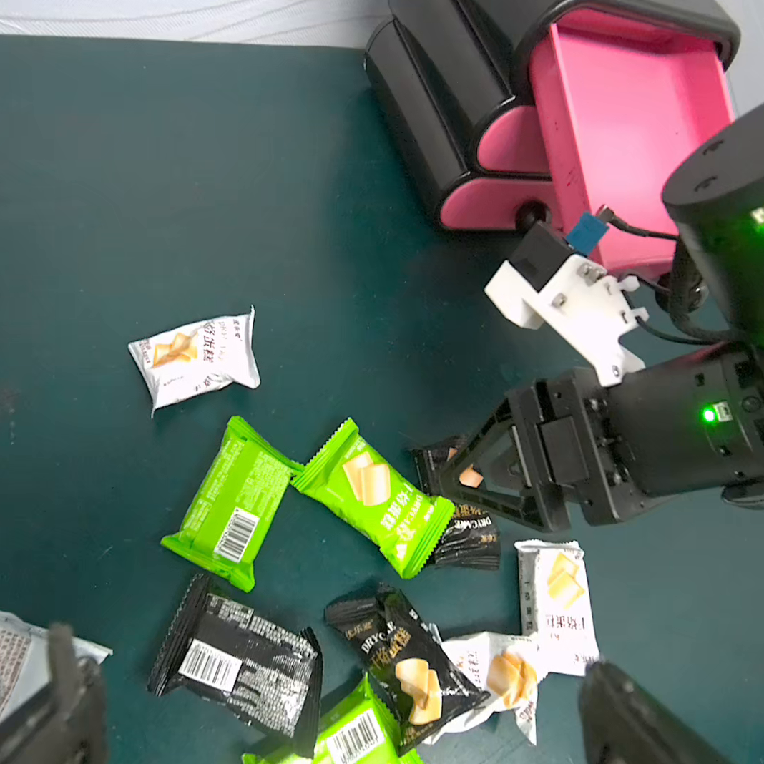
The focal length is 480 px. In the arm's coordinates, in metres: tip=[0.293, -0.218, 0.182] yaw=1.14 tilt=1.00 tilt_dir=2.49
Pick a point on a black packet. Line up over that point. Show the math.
Black packet: pixel (250, 666)
Spot straight below the gripper: (243, 690)
Gap right in the picture ≈ 0.001 m
Gap up in the picture ≈ 0.009 m
Picture right, in the arm's axes = (cos(yaw), sin(yaw)) = (cos(1.14), sin(1.14)) = (0.418, 0.909)
Picture up, in the arm's axes = (-sin(yaw), cos(yaw)) = (-0.909, 0.418)
Move = gap right × picture right + gap up × picture up = 0.001 × (0.418, 0.909) + 0.009 × (-0.909, 0.418) = (-0.008, 0.005) m
Goal = tip + move = (0.293, -0.218) + (-0.008, 0.005) = (0.285, -0.213) m
Distance to move = √((-0.008)² + 0.005²) = 0.009 m
Lined up before moving (within 0.02 m)? 0.009 < 0.02, so yes
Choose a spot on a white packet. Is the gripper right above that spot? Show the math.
White packet: pixel (192, 359)
Spot straight below the gripper: (243, 690)
Gap right in the picture ≈ -0.045 m
Gap up in the picture ≈ 0.161 m
Picture right, in the arm's axes = (cos(yaw), sin(yaw)) = (cos(1.14), sin(1.14)) = (0.418, 0.909)
Picture up, in the arm's axes = (-sin(yaw), cos(yaw)) = (-0.909, 0.418)
Move = gap right × picture right + gap up × picture up = -0.045 × (0.418, 0.909) + 0.161 × (-0.909, 0.418) = (-0.165, 0.026) m
Goal = tip + move = (0.293, -0.218) + (-0.165, 0.026) = (0.128, -0.192) m
Distance to move = √((-0.165)² + 0.026²) = 0.167 m
Lined up (within 0.02 m)? 0.167 ≥ 0.02, so no
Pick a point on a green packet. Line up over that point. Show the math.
Green packet: pixel (350, 478)
Spot straight below the gripper: (243, 690)
Gap right in the picture ≈ 0.053 m
Gap up in the picture ≈ 0.103 m
Picture right, in the arm's axes = (cos(yaw), sin(yaw)) = (cos(1.14), sin(1.14)) = (0.418, 0.909)
Picture up, in the arm's axes = (-sin(yaw), cos(yaw)) = (-0.909, 0.418)
Move = gap right × picture right + gap up × picture up = 0.053 × (0.418, 0.909) + 0.103 × (-0.909, 0.418) = (-0.071, 0.091) m
Goal = tip + move = (0.293, -0.218) + (-0.071, 0.091) = (0.222, -0.127) m
Distance to move = √((-0.071)² + 0.091²) = 0.115 m
Lined up before moving (within 0.02 m)? 0.115 ≥ 0.02, so no
